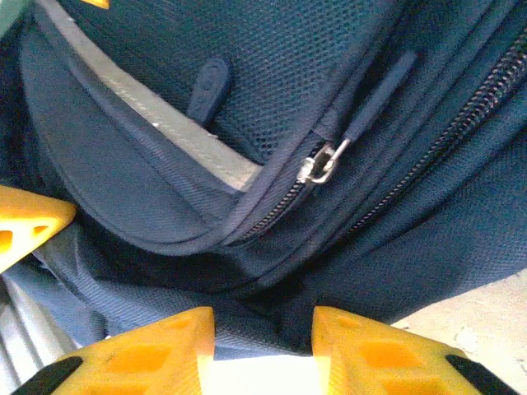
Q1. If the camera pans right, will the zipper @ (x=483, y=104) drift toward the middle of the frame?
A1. yes

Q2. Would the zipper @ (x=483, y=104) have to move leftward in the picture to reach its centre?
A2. yes

